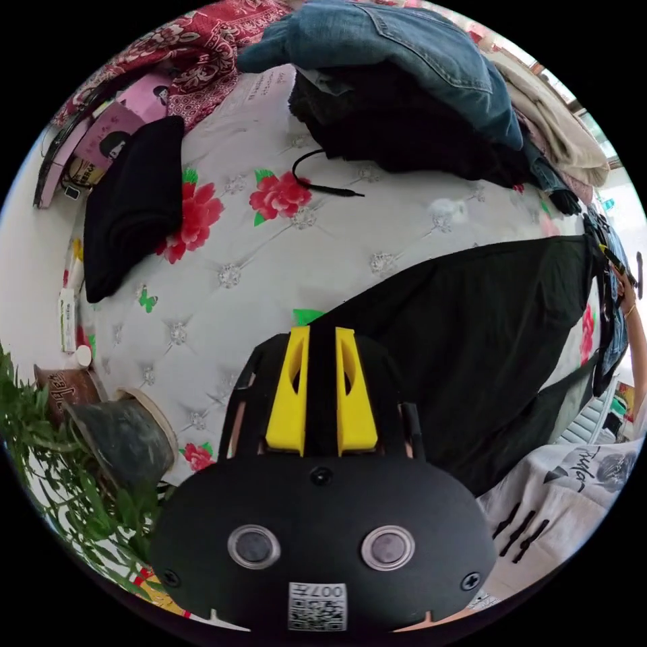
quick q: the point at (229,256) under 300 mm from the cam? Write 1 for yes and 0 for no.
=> 1
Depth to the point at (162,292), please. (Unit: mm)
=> 202 mm
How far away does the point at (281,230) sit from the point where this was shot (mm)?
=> 195 mm
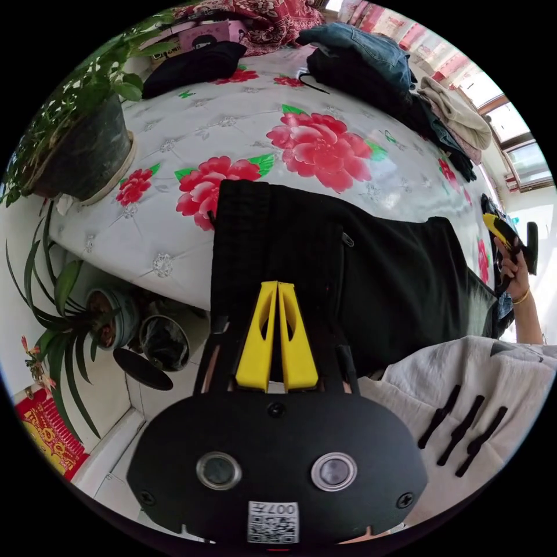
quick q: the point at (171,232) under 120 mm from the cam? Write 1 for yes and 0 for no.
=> 0
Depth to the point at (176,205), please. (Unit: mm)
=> 172 mm
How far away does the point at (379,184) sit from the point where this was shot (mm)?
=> 217 mm
